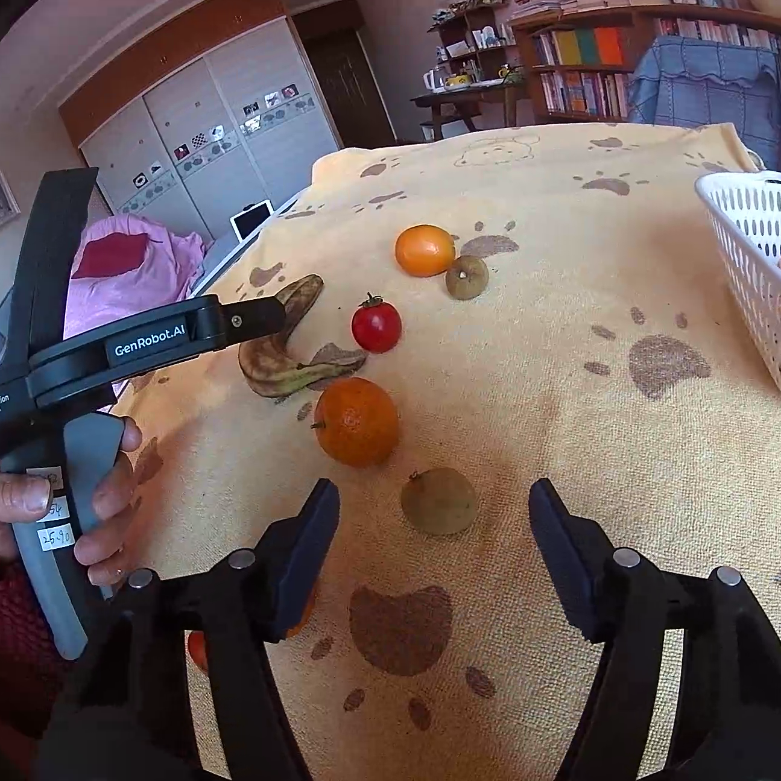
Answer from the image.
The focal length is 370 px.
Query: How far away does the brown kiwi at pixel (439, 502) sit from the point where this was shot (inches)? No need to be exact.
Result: That's 5 inches.
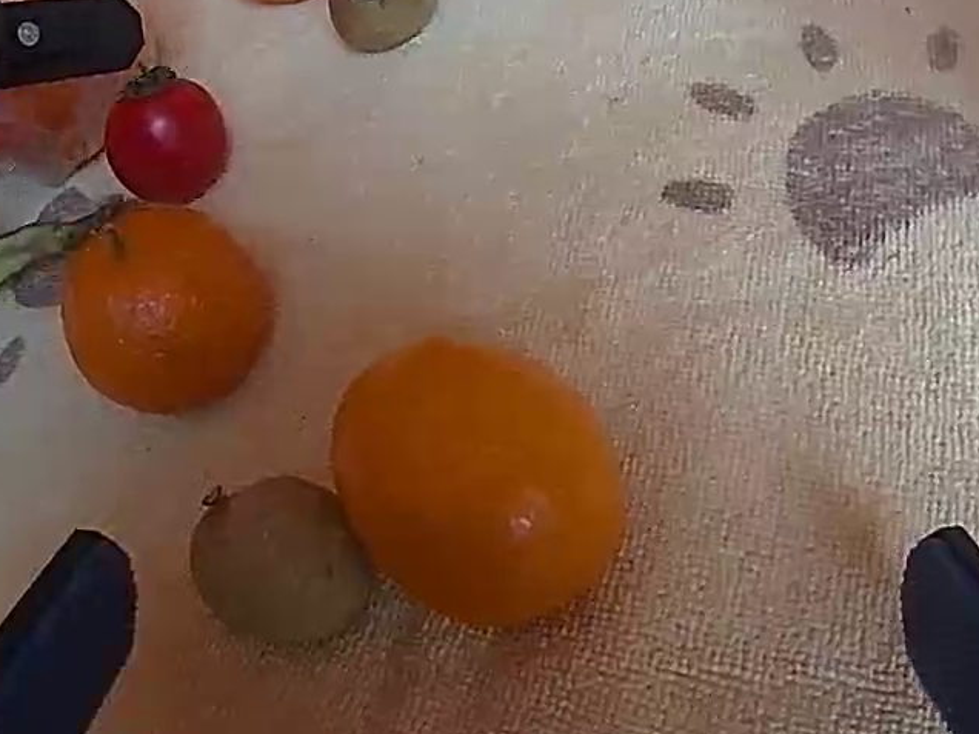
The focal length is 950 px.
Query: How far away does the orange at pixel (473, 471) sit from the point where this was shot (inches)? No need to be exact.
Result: That's 5 inches.
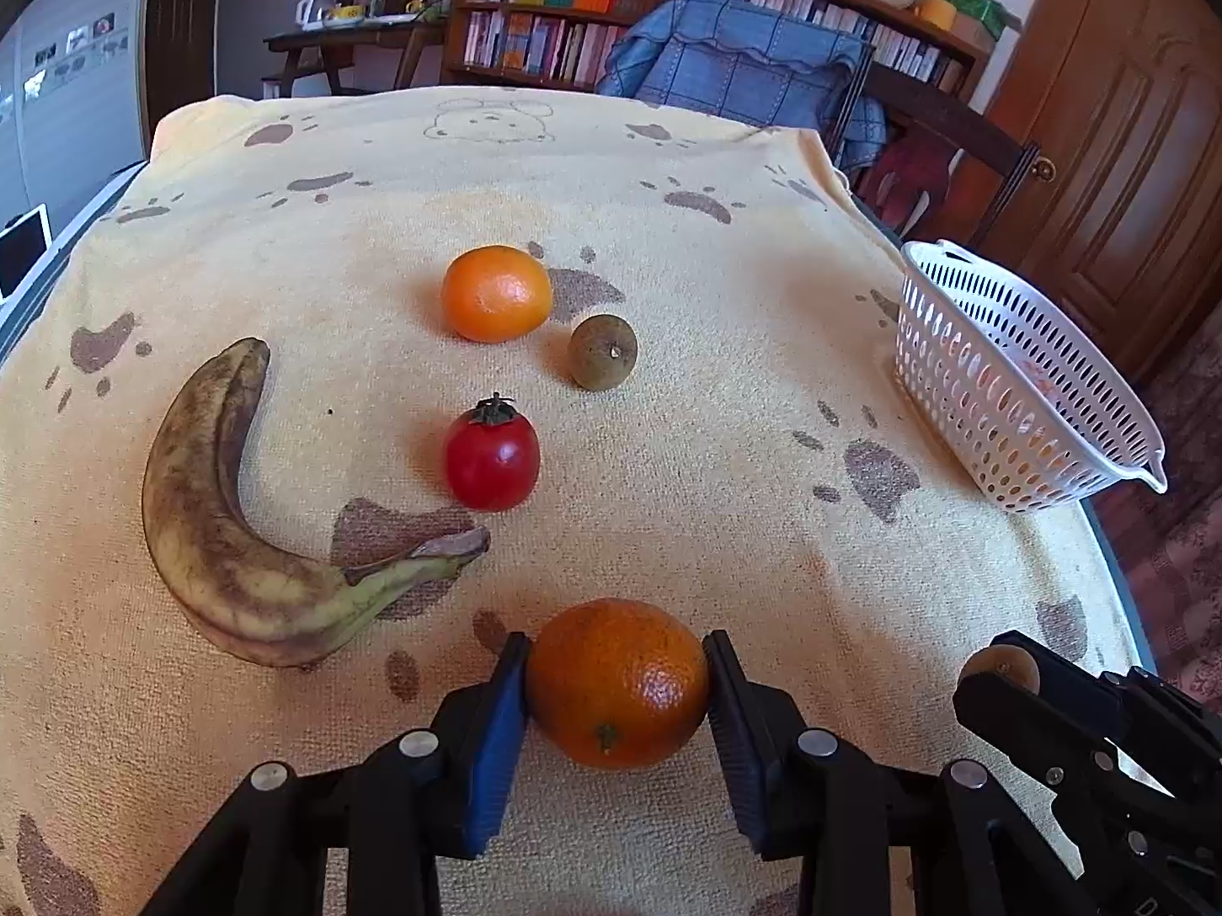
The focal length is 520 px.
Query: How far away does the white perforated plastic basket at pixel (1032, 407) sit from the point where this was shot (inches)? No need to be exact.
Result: That's 6 inches.
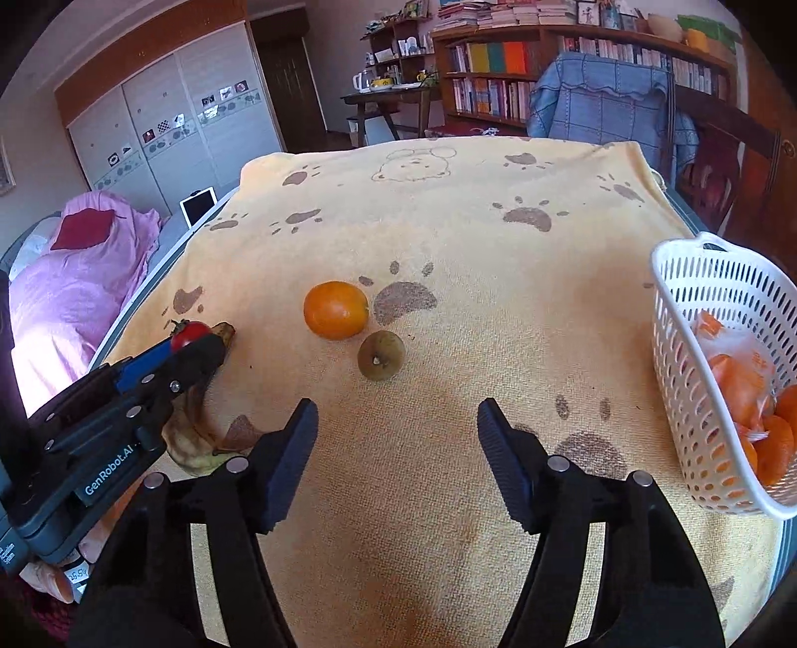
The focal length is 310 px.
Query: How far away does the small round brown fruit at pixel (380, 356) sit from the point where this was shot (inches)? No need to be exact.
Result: That's 6 inches.
